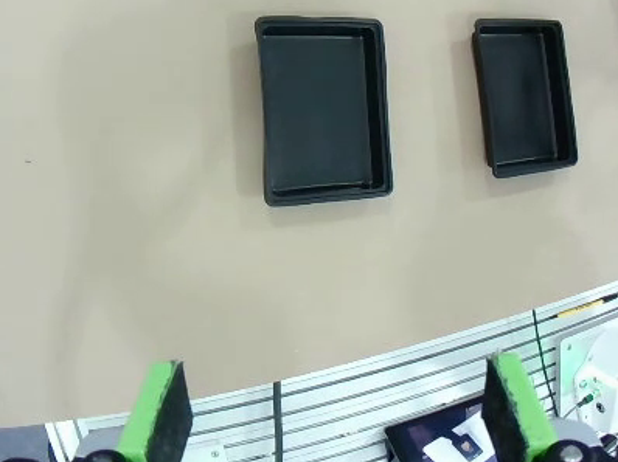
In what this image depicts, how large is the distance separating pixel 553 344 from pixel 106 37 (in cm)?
82.8

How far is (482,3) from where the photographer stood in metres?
0.622

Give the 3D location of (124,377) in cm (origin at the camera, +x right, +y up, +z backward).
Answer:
(-19.6, -15.7, -55.7)

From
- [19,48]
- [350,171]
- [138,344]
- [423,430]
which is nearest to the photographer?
[19,48]

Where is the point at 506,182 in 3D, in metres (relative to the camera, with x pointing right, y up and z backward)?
(0.247, 0.060, -0.662)

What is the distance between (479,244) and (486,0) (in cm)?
30.5

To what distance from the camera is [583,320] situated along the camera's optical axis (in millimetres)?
897

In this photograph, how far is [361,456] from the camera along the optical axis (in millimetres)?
810

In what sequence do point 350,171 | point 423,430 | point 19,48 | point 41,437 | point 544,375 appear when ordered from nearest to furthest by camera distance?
point 19,48
point 350,171
point 423,430
point 544,375
point 41,437

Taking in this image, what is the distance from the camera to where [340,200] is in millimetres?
574

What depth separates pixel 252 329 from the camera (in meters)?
0.591

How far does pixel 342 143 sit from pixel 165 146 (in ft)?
0.617

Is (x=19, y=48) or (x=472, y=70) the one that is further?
(x=472, y=70)

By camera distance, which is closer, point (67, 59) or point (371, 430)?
point (67, 59)

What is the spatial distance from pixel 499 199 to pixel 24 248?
0.547 m

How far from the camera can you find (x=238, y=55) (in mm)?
550

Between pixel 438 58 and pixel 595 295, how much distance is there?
560 mm

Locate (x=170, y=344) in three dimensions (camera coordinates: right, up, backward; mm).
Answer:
(-147, -121, -567)

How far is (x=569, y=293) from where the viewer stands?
2.343 feet

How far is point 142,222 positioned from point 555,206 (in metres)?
0.516

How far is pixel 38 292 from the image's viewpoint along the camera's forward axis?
1.708ft

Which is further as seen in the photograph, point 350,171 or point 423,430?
point 423,430

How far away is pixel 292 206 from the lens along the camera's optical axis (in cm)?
58.8
